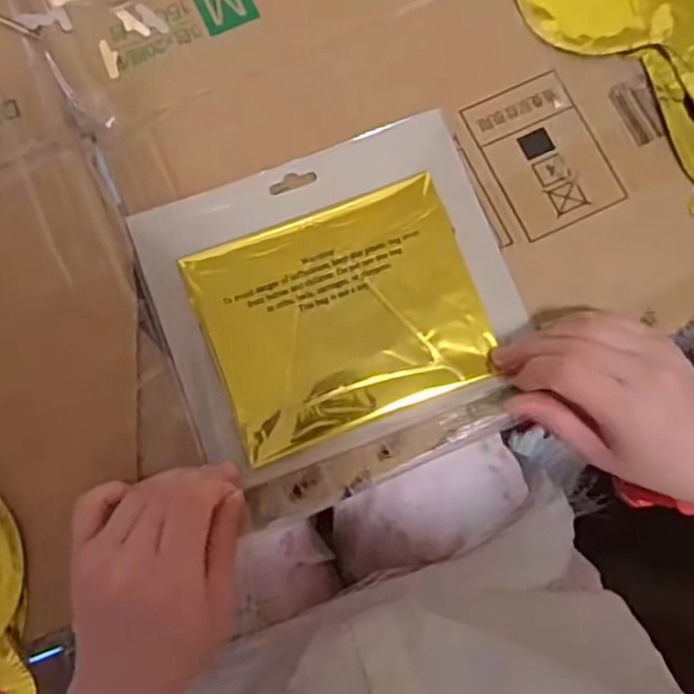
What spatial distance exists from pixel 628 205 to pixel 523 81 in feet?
0.317

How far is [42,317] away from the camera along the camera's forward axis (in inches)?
15.40

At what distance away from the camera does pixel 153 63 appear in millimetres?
420

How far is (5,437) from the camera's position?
380 mm

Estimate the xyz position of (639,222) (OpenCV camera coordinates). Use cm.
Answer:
(17.0, -7.3, 41.6)

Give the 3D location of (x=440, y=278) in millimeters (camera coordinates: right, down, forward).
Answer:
(52, -39, 403)

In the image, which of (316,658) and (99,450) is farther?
(316,658)

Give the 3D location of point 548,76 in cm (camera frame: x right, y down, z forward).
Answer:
(12.1, -16.4, 42.3)

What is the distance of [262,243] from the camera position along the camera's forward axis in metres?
0.396

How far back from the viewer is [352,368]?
1.300 ft

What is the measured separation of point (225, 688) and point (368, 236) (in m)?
0.311

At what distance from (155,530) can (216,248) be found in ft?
0.512

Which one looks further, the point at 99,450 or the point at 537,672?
the point at 537,672

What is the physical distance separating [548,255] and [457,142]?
8.5 cm

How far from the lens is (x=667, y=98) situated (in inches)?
16.71

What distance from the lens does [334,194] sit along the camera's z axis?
16.15 inches

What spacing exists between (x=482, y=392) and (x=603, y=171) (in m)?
0.151

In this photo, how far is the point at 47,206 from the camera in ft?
1.319

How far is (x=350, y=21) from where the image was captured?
1.388 ft

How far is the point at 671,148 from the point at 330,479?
0.909ft
